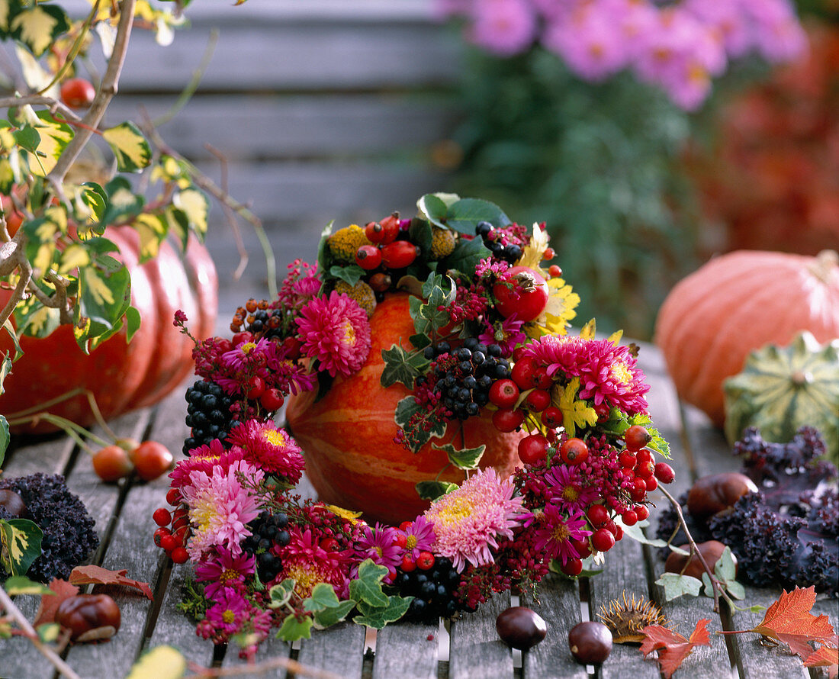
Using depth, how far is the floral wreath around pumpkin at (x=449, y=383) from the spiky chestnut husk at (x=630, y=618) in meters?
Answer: 0.178m.
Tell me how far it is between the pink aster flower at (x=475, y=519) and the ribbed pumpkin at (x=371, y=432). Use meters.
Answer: 0.103m.
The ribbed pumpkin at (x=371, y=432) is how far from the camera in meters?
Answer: 0.862m.
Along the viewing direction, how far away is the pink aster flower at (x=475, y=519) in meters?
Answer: 0.794m.
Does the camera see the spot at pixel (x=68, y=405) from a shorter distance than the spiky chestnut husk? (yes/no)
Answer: No.
